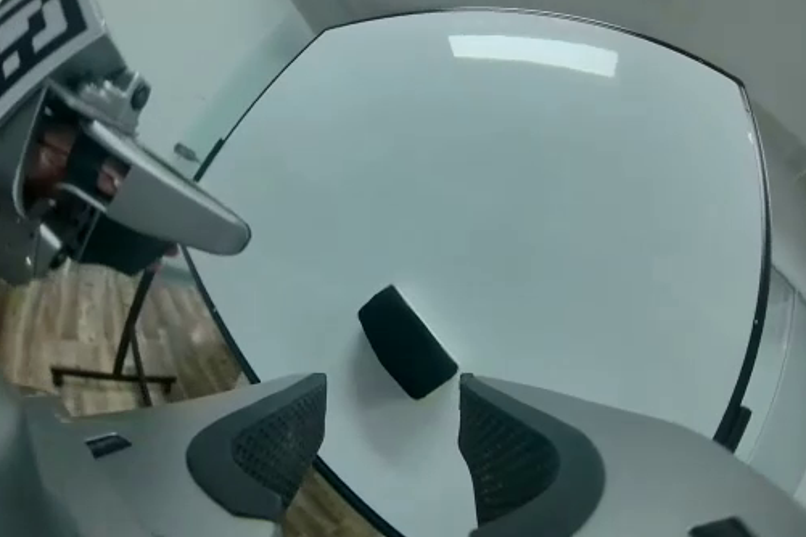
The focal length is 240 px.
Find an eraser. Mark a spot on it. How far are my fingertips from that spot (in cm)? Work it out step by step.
Where the fingertips would meet: pixel (375, 367), depth ≈ 10.7 cm
Eraser: pixel (406, 341), depth ≈ 21.6 cm
Ahead = object depth - fingertip depth = 21.6 - 10.7 = 10.9 cm
Right of the fingertips ≈ 2.2 cm
Down from the fingertips ≈ 2.9 cm
Distance = √(ahead² + right² + down²) = √(10.9² + 2.2² + 2.9²) = 11.5 cm
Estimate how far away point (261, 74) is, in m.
1.43
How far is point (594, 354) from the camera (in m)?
0.17
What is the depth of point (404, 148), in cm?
33.4
